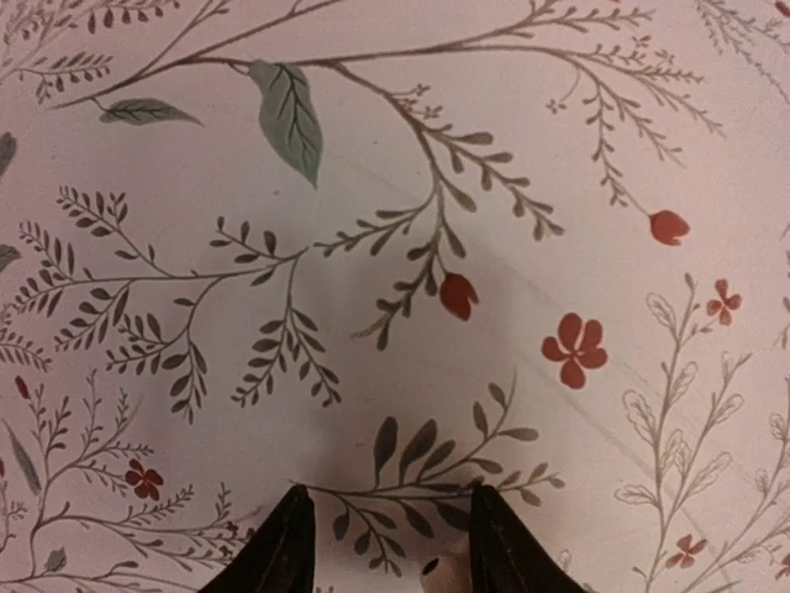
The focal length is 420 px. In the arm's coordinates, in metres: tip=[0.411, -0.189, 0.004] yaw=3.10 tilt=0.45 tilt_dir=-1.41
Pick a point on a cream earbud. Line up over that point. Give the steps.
Cream earbud: at (446, 573)
Going straight down, the gripper lands at: (394, 497)
Offset right in the image ≈ 0.015 m
Offset up in the image ≈ -0.025 m
Image right, in the arm's axes = (cos(yaw), sin(yaw)) = (cos(3.10), sin(3.10)) = (-0.999, 0.042)
Image up, in the arm's axes = (-sin(yaw), cos(yaw)) = (-0.042, -0.999)
Move = offset right × image right + offset up × image up = 0.015 × (-0.999, 0.042) + (-0.025) × (-0.042, -0.999) = (-0.014, 0.026) m
New position = tip + move = (0.411, -0.189) + (-0.014, 0.026) = (0.397, -0.163) m
Length of the move = √((-0.014)² + 0.026²) = 0.030 m
Lined up before the move (within 0.02 m)? 0.030 ≥ 0.02, so no
